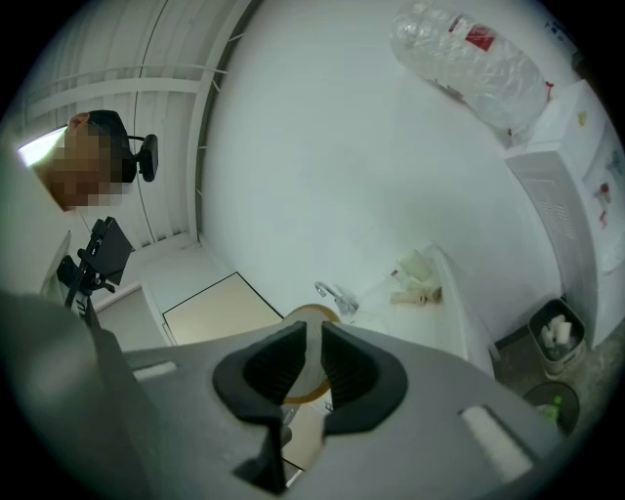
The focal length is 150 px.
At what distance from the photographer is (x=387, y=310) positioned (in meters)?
0.544

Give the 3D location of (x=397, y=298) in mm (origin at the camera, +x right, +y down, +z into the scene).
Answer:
(295, 180, 467)

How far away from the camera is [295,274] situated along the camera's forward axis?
0.974m

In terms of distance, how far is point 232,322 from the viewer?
1.133 metres

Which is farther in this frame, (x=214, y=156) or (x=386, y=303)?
(x=214, y=156)

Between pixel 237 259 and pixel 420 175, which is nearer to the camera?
pixel 420 175

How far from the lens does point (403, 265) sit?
1.531 feet

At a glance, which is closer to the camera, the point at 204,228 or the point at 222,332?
the point at 222,332

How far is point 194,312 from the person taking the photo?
41.75 inches

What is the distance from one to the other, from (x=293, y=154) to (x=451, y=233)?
2.527 feet

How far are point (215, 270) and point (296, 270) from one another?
136.3cm

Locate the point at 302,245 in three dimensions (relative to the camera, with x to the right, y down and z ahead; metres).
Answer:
(-0.072, -0.013, 0.843)

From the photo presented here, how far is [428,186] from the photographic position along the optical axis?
418 millimetres

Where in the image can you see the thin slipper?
(309, 317)

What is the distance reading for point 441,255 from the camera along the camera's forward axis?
0.415 meters

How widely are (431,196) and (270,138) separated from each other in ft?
2.696

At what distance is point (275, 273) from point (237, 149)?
3.142 ft

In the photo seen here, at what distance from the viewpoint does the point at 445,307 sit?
0.246 m
